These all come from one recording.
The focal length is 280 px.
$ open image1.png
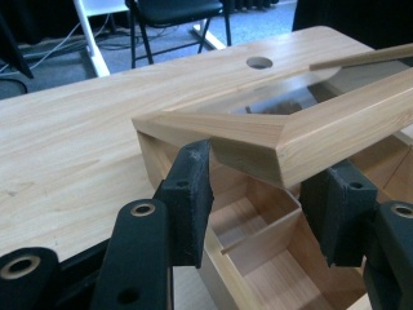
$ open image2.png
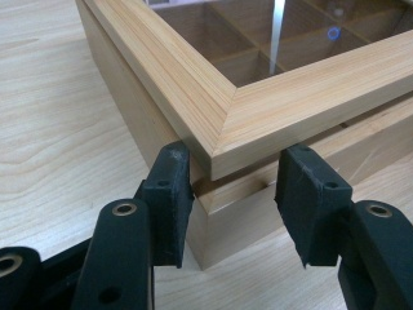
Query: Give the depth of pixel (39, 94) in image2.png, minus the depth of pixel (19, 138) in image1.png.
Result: -5.6 inches
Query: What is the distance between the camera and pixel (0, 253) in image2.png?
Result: 2.3 inches
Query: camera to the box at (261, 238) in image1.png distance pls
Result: 8.0 inches
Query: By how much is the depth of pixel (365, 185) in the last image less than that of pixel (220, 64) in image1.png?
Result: 12.3 inches
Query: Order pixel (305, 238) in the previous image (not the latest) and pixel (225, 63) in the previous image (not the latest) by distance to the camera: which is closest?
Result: pixel (305, 238) in the previous image (not the latest)
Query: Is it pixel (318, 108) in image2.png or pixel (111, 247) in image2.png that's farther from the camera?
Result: pixel (318, 108) in image2.png
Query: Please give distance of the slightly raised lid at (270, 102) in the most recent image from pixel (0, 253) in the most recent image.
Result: 3.3 inches
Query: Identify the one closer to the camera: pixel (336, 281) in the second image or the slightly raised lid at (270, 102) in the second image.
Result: the slightly raised lid at (270, 102) in the second image
